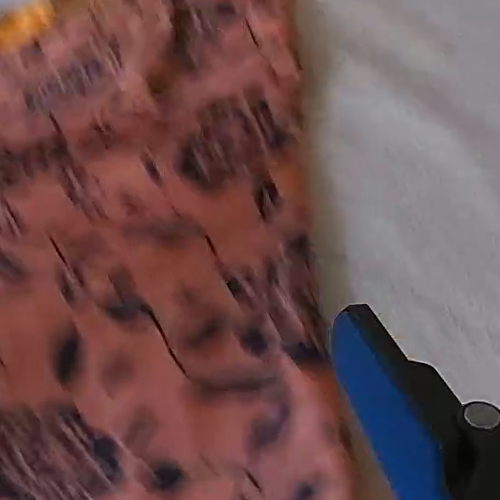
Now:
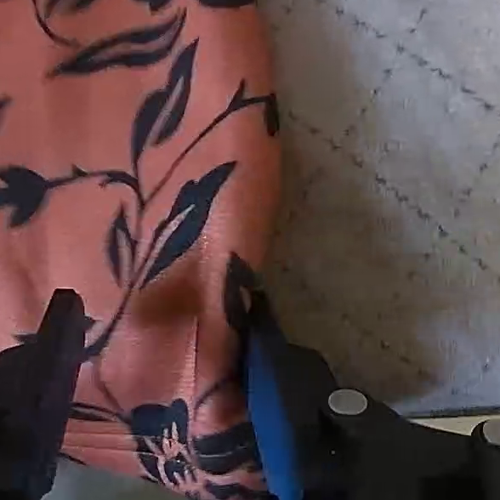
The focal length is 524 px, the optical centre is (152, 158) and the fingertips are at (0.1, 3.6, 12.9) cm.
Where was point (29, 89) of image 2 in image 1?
[168, 409]
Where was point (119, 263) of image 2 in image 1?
out of view
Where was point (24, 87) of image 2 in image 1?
[164, 406]
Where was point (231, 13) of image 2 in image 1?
[314, 368]
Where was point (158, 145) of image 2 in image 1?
[270, 455]
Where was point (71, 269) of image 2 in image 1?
out of view
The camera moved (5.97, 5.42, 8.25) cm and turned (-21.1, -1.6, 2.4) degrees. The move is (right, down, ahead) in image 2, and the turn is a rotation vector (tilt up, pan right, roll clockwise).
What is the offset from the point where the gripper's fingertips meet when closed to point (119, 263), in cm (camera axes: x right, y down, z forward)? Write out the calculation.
Match in image 1: out of view, so can't triangulate
Depth ≈ 13.3 cm
Right of the camera = (x - centre x) · depth / focal length = (119 - 152) · 13.3 / 524 = -0.8 cm
Down from the camera = (y - centre y) · depth / focal length = (263 - 158) · 13.3 / 524 = 2.7 cm
Offset = (right, down, depth) - fingertips = (-0.8, 2.7, 13.3) - (0.1, 3.6, 12.9) = (-0.9, -0.9, 0.4) cm
Between the fingers? maybe
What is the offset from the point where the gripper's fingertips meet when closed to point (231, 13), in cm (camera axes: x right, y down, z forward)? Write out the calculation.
Match in image 1: (314, 368)
Lens distortion: too large to triangulate
Depth ≈ 14.4 cm
Right of the camera ≈ 2.3 cm
Down from the camera ≈ -4.1 cm
Offset = (right, down, depth) - fingertips = (2.3, -4.1, 14.4) - (0.1, 3.6, 12.9) = (2.2, -7.7, 1.5) cm
Between the fingers? no
